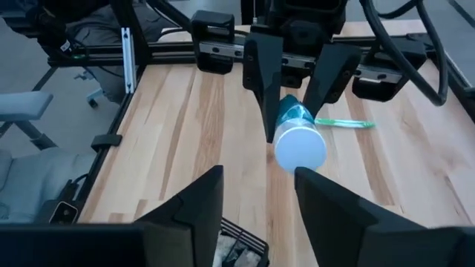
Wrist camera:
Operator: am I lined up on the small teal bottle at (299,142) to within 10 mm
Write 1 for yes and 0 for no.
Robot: 0
